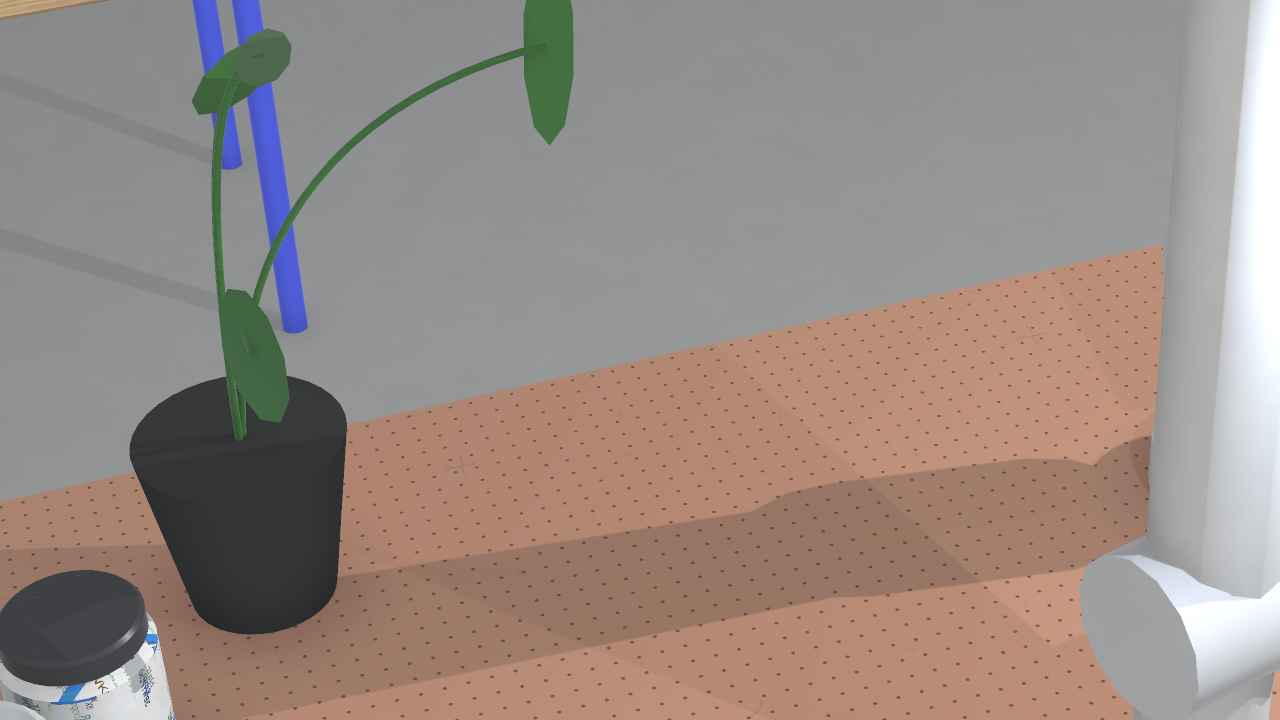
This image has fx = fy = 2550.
If you measured from the camera, would the jar at pixel (83, 650) or the spot at pixel (784, 129) be closer? Reply in plain English.
Answer:
The jar at pixel (83, 650) is closest.
camera to the spot at pixel (31, 258) longer than camera to the spot at pixel (1256, 201)?
Answer:
yes
What depth would a depth sensor at the camera report for the spot at pixel (1147, 381)? No need to be exact. Reply in plain English.
Answer:
I'd estimate 1.5 m.
what is distance of the spot at pixel (284, 469) to the camera
No need to be exact. Reply in plain English.
Answer:
Looks like 1.3 m.
Camera-wise, the spot at pixel (142, 424) or the spot at pixel (483, 296), which is closer? Reply in plain English.
Answer:
The spot at pixel (142, 424), I think.
Quick check: how far is the spot at pixel (142, 424) from the spot at pixel (284, 469)? No need to be exact. Reply in plain English.
Answer:
0.1 m
